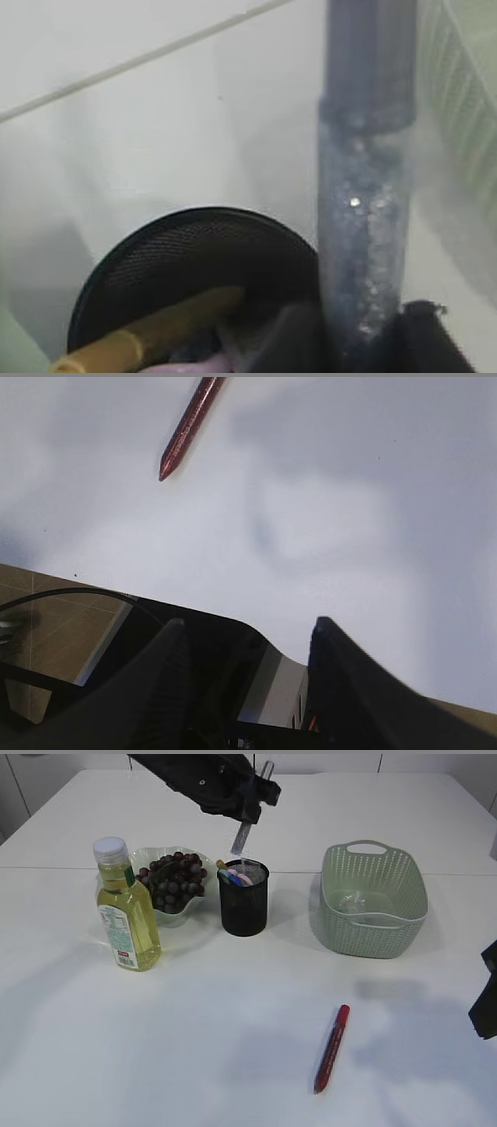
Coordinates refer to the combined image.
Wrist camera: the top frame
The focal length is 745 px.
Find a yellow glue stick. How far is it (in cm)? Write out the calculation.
Position in the image: (138, 346)
Edge pixels: (136, 321), (154, 357)
Size in pixels = sqrt((154 - 136)**2 + (357 - 321)**2) = 40 px
True size ~ 1.2 cm
Distance from the camera = focal length * true size / size in pixels = 745 * 1.2 / 40 = 22.4 cm
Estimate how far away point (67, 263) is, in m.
0.33
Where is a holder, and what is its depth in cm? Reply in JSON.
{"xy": [117, 292], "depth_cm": 23.8}
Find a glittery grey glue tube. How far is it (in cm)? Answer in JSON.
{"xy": [366, 124], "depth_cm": 9.5}
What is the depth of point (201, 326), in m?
0.26
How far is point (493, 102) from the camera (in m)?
0.28
